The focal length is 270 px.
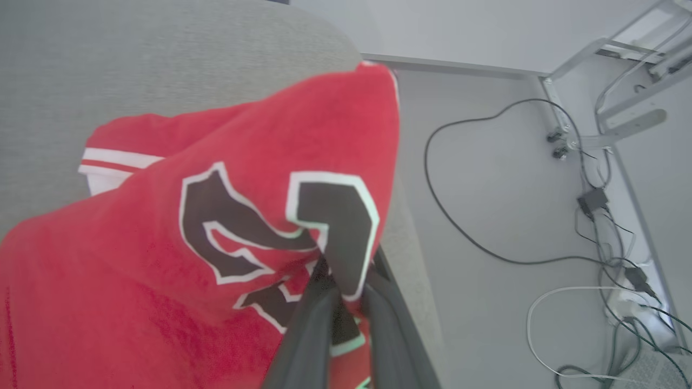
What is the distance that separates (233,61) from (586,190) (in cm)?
108.4

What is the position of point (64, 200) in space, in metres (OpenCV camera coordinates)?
(-0.197, 0.005, 0.179)

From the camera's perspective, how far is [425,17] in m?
0.626

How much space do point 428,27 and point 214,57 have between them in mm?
584

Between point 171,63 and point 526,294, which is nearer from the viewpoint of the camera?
point 171,63

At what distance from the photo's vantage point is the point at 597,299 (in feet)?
2.548

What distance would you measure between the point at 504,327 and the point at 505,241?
21.8 cm

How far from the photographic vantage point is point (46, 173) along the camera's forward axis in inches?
7.14

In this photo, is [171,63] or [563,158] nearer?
[171,63]

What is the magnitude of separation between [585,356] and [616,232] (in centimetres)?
41.6

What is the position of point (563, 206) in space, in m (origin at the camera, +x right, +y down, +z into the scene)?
(0.674, 0.041, 0.808)

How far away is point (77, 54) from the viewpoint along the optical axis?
223mm

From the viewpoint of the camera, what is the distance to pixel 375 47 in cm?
68.1

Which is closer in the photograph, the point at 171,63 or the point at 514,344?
the point at 171,63

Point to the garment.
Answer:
(162, 243)

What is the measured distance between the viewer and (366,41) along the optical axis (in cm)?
65.9

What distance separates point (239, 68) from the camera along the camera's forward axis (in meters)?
0.273

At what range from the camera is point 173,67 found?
0.812ft
